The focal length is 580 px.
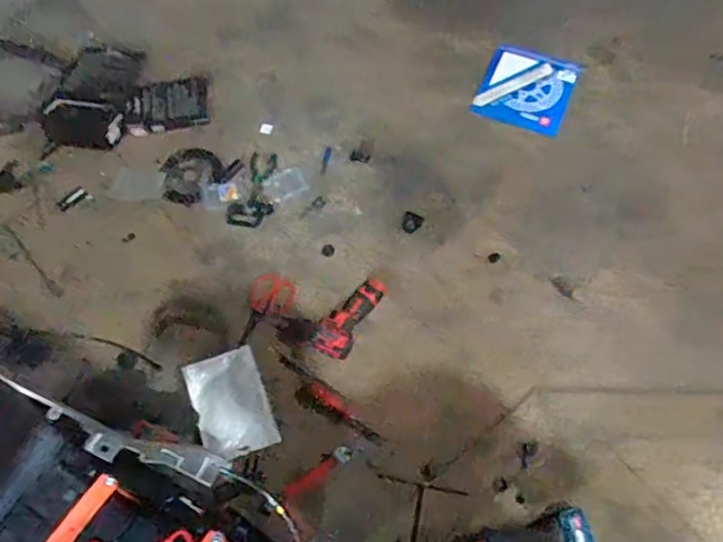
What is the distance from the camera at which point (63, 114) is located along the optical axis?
4.887 ft

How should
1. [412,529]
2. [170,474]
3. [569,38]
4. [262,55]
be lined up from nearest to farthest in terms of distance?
[170,474] < [412,529] < [569,38] < [262,55]

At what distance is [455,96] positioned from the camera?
158.4 centimetres

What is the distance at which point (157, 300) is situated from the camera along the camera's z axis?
1.392 m

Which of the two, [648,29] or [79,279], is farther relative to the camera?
[79,279]

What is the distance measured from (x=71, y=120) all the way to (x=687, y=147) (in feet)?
5.086

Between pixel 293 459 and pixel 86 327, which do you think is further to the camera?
pixel 86 327

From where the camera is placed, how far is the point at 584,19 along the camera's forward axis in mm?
1206

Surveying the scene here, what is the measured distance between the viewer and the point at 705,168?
145.5 cm

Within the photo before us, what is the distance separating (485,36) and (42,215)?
1.210m

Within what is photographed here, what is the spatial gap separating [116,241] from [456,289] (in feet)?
2.752

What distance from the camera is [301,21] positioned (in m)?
1.536

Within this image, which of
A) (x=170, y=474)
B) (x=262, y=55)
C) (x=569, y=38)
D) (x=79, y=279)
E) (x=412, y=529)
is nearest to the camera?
(x=170, y=474)

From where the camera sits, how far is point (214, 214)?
1.414 meters

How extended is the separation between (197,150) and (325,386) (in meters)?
0.708

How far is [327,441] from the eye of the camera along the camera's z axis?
1.206 metres

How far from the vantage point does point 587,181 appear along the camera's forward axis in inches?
58.35

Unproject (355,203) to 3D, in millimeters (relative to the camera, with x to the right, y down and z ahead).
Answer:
(-14, -163, 1403)

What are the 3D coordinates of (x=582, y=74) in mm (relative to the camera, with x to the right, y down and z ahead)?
(533, -475, 1404)

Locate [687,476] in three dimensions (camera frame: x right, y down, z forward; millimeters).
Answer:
(651, 410, 1160)

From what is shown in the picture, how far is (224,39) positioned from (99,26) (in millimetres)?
376

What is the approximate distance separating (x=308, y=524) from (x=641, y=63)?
1221 millimetres

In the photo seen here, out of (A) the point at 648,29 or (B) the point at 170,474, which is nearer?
(B) the point at 170,474
